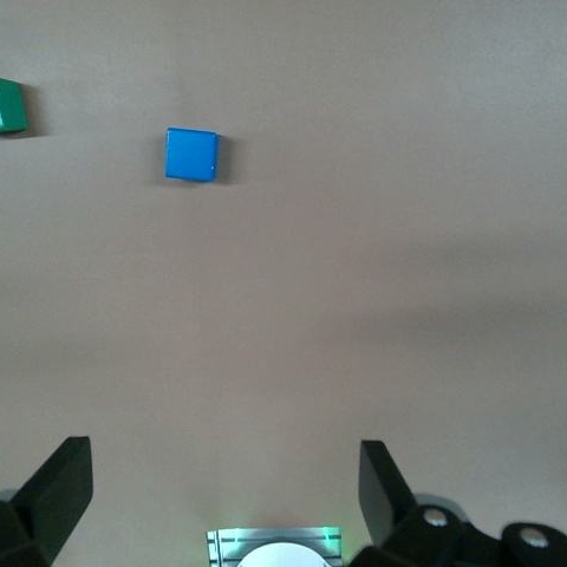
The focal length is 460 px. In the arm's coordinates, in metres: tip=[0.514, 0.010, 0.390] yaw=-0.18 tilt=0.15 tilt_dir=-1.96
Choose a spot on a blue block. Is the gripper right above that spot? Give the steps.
Blue block: pixel (190, 148)
Spot straight below the gripper: (257, 251)
Offset right in the image ≈ -0.065 m
Offset up in the image ≈ 0.115 m
Image right, in the arm's axes = (cos(yaw), sin(yaw)) = (cos(-0.18), sin(-0.18)) = (0.984, -0.179)
Image up, in the arm's axes = (-sin(yaw), cos(yaw)) = (0.179, 0.984)
Move = offset right × image right + offset up × image up = -0.065 × (0.984, -0.179) + 0.115 × (0.179, 0.984) = (-0.043, 0.125) m
New position = tip + move = (0.514, 0.010) + (-0.043, 0.125) = (0.471, 0.135) m
Length of the move = √((-0.043)² + 0.125²) = 0.132 m
Lined up (within 0.02 m)? 0.132 ≥ 0.02, so no
